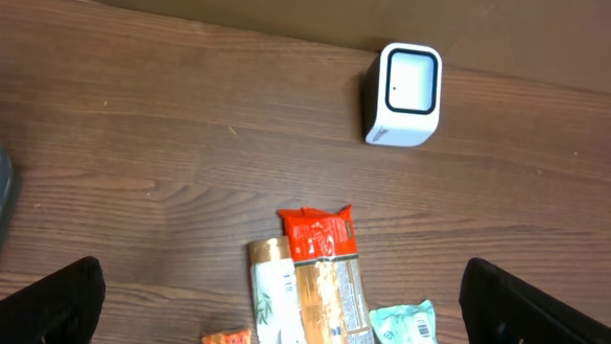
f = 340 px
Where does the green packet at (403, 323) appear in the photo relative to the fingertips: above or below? Below.
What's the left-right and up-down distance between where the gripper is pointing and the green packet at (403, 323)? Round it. 15 cm right, 30 cm down.
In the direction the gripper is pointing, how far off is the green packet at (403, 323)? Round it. 21 cm.
